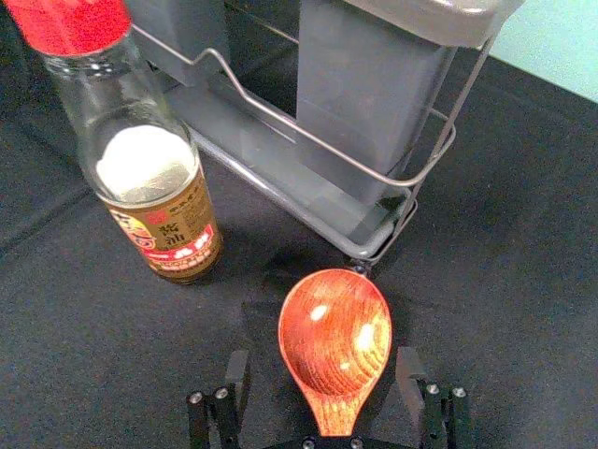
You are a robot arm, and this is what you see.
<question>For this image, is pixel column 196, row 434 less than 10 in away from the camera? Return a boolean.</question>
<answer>True</answer>
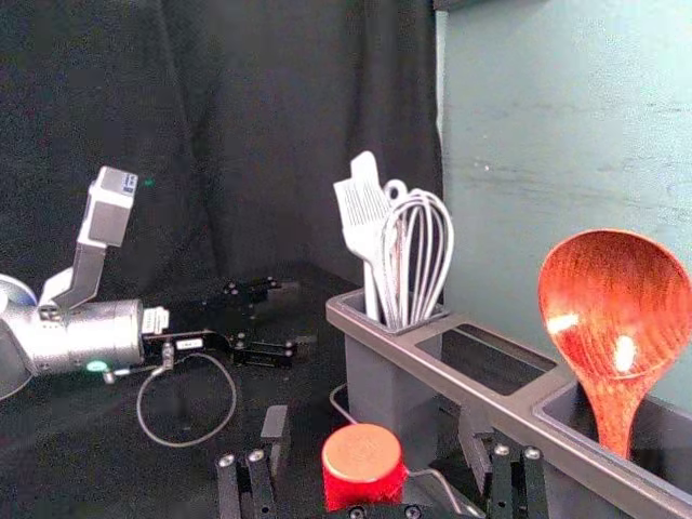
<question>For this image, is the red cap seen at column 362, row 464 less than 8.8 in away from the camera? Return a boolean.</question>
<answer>True</answer>
